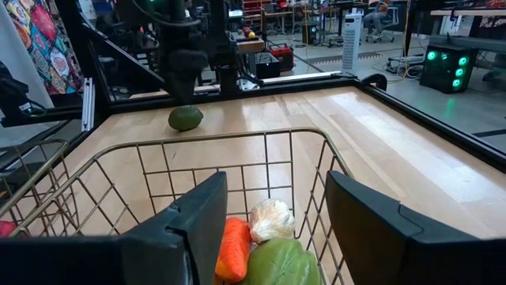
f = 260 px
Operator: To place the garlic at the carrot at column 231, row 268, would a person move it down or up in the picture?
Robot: Down
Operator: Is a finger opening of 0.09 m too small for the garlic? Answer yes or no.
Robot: No
